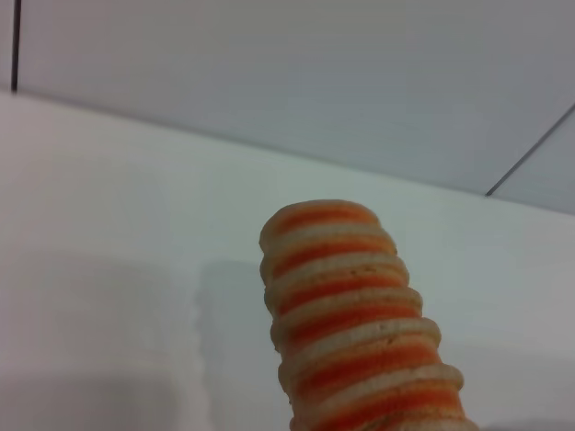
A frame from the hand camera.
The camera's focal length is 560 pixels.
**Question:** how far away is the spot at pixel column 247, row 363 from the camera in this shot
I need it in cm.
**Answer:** 31.9

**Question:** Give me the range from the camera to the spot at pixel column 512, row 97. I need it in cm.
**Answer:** 42.1

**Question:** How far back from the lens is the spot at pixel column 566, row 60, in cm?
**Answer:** 39.9

